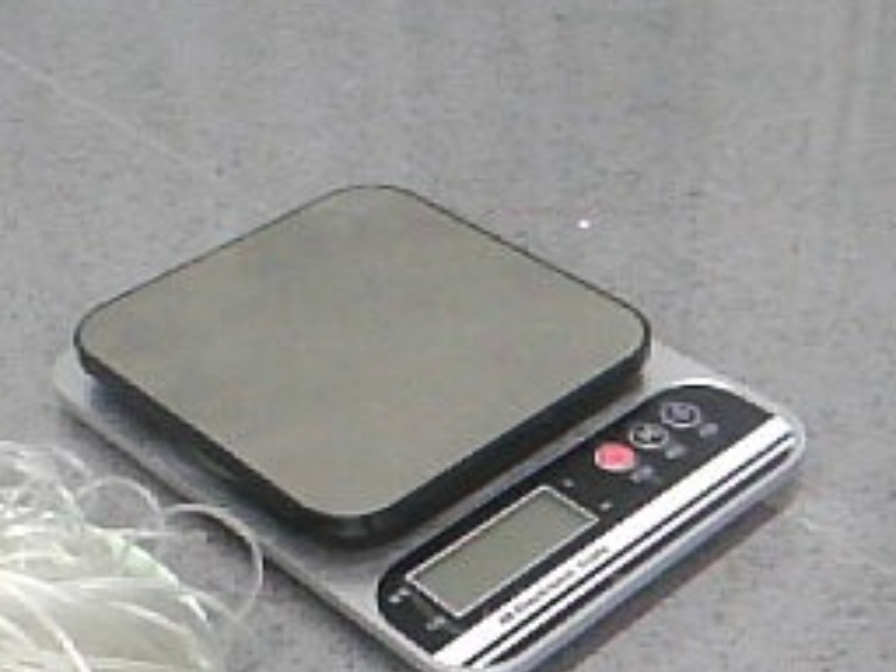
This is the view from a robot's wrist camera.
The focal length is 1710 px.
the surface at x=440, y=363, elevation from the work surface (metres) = 0.036
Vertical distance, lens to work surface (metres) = 0.332
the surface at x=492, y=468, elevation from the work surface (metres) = 0.027
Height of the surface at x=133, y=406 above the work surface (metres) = 0.033
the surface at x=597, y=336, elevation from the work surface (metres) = 0.035
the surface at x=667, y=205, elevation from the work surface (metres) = 0.000
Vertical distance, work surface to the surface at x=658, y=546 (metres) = 0.019
